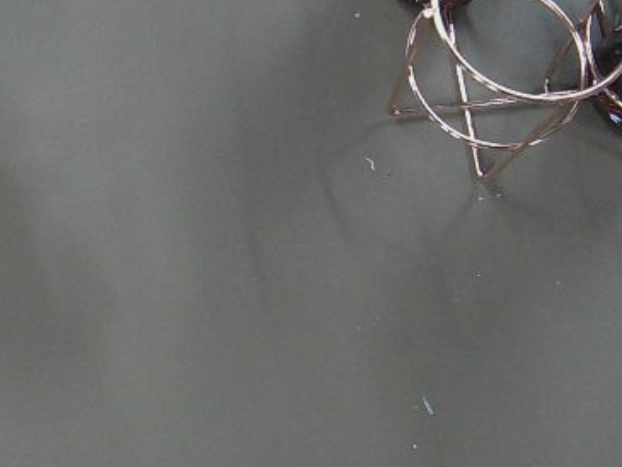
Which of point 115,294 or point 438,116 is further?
point 438,116

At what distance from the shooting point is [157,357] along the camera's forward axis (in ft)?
1.295

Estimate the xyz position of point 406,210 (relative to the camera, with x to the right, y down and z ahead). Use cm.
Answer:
(5.0, -1.2, 41.9)

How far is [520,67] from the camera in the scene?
0.441m

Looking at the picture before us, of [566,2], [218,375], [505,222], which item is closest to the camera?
[218,375]

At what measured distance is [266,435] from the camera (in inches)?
15.33

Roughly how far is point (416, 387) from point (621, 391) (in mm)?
104

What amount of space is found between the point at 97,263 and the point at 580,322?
24.9cm

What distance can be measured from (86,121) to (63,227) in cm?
5.9

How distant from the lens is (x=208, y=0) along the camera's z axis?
0.439 meters

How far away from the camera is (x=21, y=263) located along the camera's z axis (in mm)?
401

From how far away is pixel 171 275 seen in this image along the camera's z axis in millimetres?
404

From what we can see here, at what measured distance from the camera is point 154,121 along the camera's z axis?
422 mm

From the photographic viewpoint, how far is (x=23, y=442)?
382 millimetres

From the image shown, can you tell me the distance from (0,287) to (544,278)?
0.278 metres

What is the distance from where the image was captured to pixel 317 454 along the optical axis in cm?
38.9

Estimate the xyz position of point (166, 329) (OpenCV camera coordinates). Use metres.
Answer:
(-0.073, 0.048, 0.398)

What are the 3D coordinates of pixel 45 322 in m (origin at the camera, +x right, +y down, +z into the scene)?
(-0.133, 0.045, 0.395)

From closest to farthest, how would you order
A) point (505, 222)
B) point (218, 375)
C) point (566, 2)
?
point (218, 375) < point (505, 222) < point (566, 2)

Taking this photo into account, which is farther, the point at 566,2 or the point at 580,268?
the point at 566,2

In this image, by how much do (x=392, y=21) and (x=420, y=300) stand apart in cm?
15.7

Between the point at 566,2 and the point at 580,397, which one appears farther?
the point at 566,2

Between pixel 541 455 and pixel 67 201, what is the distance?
0.890 ft
